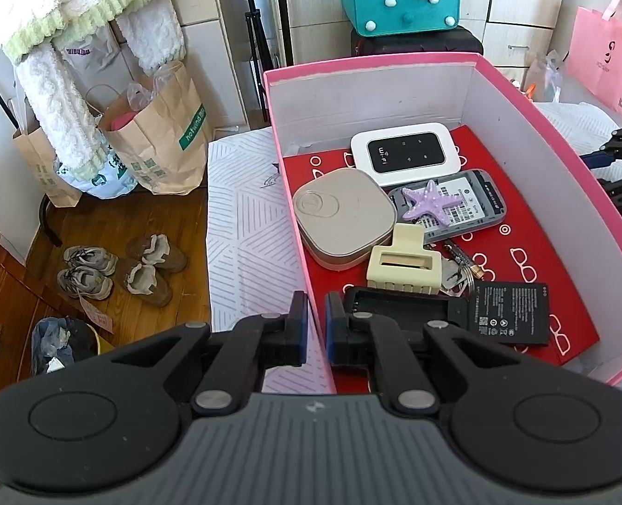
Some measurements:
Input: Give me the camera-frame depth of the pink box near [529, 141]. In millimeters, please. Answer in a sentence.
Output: Measured from the camera, the pink box near [529, 141] is 231 millimeters away.
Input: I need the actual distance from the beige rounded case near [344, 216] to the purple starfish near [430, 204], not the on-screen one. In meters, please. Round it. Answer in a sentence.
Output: The Euclidean distance from the beige rounded case near [344, 216] to the purple starfish near [430, 204] measures 0.07 meters.
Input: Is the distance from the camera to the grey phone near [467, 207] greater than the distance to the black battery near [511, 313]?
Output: Yes
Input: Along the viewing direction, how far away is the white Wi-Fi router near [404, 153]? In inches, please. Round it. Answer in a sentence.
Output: The depth of the white Wi-Fi router near [404, 153] is 12 inches.
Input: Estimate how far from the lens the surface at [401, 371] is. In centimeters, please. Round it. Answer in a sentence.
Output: Looking through the camera, the surface at [401, 371] is about 7 centimeters away.
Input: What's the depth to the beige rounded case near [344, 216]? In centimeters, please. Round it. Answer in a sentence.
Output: The estimated depth of the beige rounded case near [344, 216] from the camera is 27 centimeters.
